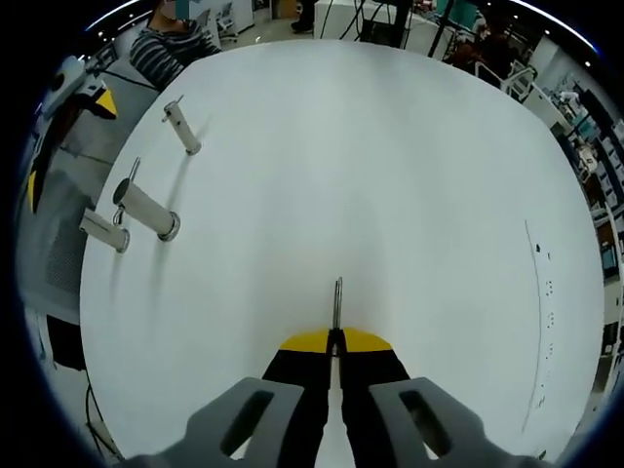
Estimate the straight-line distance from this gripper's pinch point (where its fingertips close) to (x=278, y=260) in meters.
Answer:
0.060

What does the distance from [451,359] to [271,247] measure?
16.1cm

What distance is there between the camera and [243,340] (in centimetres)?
11.8

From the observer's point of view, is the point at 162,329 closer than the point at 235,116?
Yes

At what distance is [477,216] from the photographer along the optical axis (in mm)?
158

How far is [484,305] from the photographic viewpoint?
0.130m

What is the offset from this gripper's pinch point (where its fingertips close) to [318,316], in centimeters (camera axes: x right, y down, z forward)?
(-0.8, -1.2, 0.1)

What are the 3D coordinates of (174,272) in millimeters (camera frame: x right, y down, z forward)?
(-119, 27, 130)

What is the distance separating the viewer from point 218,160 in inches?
6.52

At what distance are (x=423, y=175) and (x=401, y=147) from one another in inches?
1.40

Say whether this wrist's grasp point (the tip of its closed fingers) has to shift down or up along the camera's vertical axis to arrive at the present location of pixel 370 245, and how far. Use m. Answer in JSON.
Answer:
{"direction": "up", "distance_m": 0.057}

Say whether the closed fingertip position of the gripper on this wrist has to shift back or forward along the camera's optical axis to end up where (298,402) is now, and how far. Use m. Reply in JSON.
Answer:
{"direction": "back", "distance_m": 0.076}

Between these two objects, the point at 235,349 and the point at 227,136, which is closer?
the point at 235,349

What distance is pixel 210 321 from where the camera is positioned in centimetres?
12.1

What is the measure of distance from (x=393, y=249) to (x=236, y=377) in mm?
145

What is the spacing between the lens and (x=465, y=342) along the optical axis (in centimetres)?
12.0

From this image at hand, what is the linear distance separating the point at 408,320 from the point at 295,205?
116mm

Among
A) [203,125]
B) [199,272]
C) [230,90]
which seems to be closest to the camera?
[199,272]

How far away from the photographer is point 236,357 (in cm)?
11.4

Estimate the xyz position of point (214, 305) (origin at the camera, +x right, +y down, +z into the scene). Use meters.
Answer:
(-0.078, 0.047, 0.125)

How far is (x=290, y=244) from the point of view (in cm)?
14.2

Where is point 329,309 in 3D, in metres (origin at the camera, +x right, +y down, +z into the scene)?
(0.003, 0.046, 0.128)

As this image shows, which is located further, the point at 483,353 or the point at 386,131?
the point at 386,131

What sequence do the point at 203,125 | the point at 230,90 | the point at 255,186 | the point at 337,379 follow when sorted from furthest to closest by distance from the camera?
1. the point at 230,90
2. the point at 203,125
3. the point at 255,186
4. the point at 337,379

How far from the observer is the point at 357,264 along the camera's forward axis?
13.9 centimetres

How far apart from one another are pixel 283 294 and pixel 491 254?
18.4 cm

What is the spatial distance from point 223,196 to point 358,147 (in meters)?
0.125
